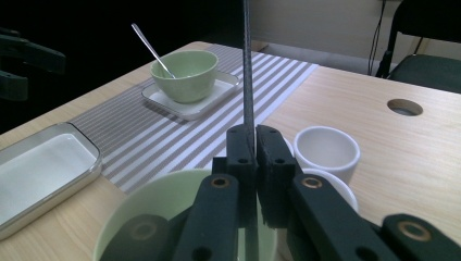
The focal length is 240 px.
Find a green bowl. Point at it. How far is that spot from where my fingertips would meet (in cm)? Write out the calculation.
Where the fingertips would meet: at (248, 143), depth ≈ 11.2 cm
Green bowl: at (190, 63), depth ≈ 46.9 cm
Forward = object depth − fingertip depth = 46.9 − 11.2 = 35.7 cm
Right of the fingertips ≈ -8.7 cm
Down from the fingertips ≈ -13.8 cm
Straight-line distance = √(forward² + right² + down²) = √(35.7² + (-8.7)² + (-13.8)²) = 39.3 cm
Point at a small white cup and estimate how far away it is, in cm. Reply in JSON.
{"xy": [325, 147], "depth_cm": 26.4}
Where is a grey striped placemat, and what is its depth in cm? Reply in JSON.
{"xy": [152, 144], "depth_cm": 36.1}
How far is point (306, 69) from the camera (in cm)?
51.0
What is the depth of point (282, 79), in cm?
48.2
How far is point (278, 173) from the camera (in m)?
0.07
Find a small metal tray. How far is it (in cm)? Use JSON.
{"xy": [51, 162], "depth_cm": 34.1}
